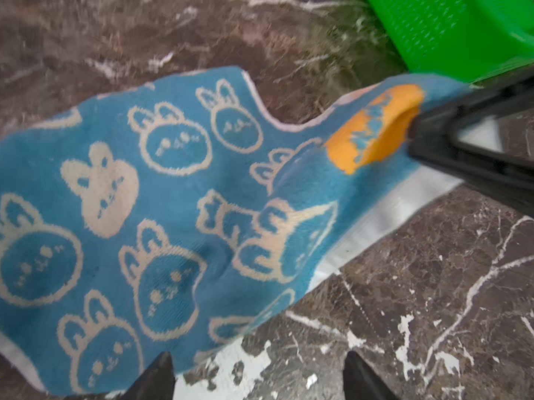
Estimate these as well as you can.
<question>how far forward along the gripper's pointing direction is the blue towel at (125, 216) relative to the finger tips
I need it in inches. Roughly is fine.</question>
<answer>Around 4 in to go.</answer>
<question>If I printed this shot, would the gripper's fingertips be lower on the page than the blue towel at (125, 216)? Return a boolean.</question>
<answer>True.</answer>
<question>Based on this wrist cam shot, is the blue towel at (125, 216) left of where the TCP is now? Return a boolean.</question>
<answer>true</answer>
